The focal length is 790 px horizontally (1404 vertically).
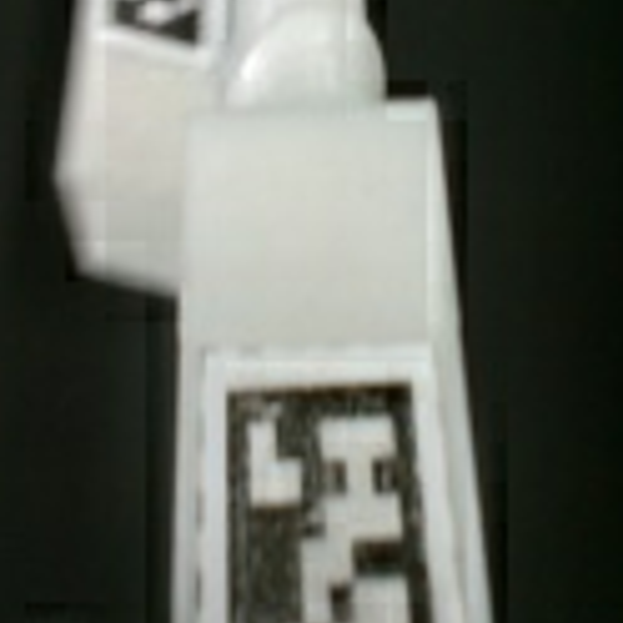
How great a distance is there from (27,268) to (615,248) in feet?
0.447

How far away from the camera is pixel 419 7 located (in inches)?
7.81

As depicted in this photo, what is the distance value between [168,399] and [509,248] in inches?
3.23

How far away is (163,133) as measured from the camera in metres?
0.155

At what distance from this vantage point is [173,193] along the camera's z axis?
0.522ft

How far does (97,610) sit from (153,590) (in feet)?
0.037

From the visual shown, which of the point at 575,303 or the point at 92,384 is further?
the point at 575,303

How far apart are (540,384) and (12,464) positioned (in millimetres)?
116

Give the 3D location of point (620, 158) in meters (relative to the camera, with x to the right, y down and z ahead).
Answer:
(0.075, -0.021, 0.198)

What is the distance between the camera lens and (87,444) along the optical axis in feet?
0.544

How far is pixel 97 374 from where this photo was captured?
169 millimetres

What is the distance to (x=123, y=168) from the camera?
15.7cm

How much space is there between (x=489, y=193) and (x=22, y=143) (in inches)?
4.29

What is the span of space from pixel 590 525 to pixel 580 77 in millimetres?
63

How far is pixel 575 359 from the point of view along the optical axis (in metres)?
0.186

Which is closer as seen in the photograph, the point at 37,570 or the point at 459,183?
the point at 37,570

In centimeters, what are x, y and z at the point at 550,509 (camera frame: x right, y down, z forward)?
(5.2, 2.4, 17.8)

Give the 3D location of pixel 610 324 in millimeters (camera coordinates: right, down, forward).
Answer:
(70, 2, 189)

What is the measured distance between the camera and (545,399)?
18.3cm

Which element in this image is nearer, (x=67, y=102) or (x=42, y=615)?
(x=42, y=615)

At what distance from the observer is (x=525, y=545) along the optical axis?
17.6 cm
